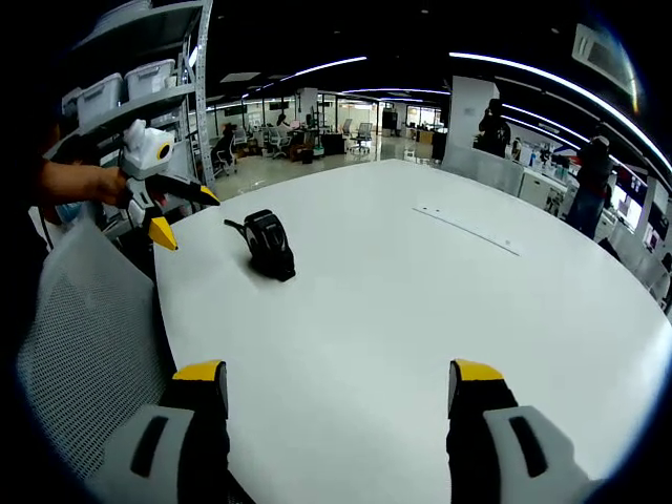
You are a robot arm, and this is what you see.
Query: I'd like to know which is nearer the camera: the spot at pixel (400, 284) or the spot at pixel (302, 162).
Result: The spot at pixel (400, 284).
Query: Let me know the depth of the spot at pixel (209, 329). (in millimetres)
Result: 239 millimetres.
Query: What's the z-distance of the spot at pixel (153, 195) from the camera (millimetres)?
Result: 247 millimetres.
Query: is the spot at pixel (490, 291) behind the spot at pixel (222, 259) depth-wise
(Y/N)
Result: N.
Query: what's the real distance the spot at pixel (222, 259) to the spot at pixel (331, 437)
(in millimetres)
Result: 334 millimetres.
Query: What distance separates the spot at pixel (331, 437) from the camera (millimetres)?
Result: 148 millimetres.
